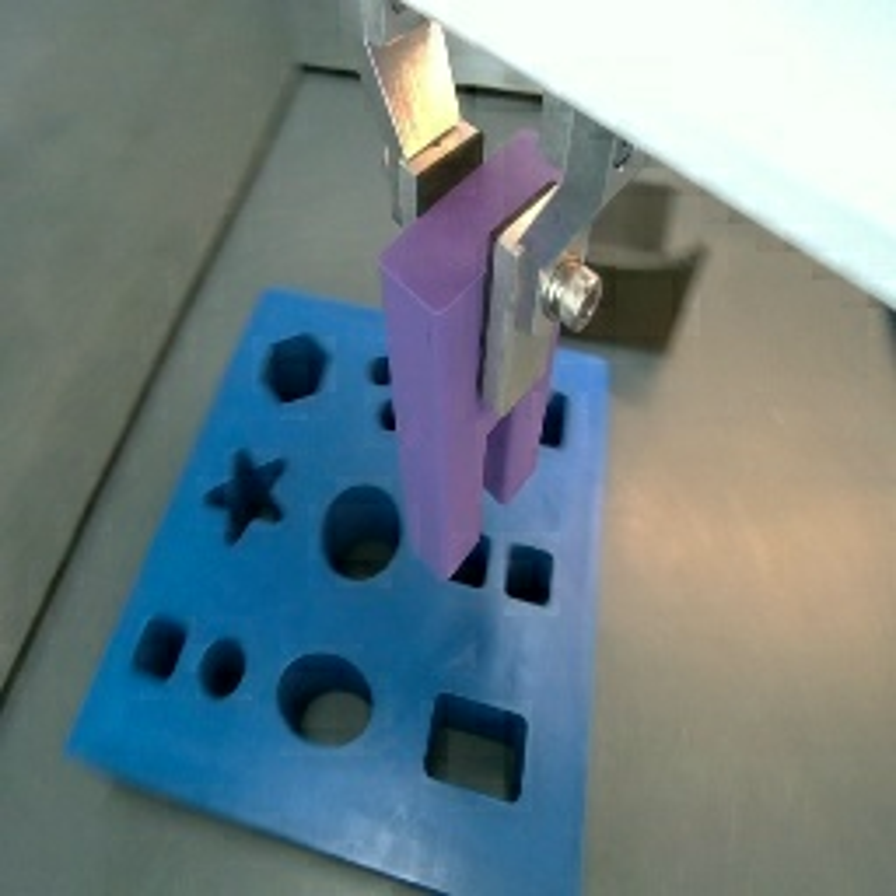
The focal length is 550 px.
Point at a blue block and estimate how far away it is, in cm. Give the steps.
Pixel: (281, 575)
Endpoints: (151, 546), (593, 640)
Size in pixels = √((593 − 151)² + (640 − 546)²) = 452 px
Physical size ≈ 22.9 cm
Depth = focal length × physical size / size in pixels = 550 × 22.9 / 452 = 27.9 cm
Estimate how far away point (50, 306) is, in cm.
32.3
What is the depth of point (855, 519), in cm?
34.8
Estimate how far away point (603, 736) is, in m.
0.294
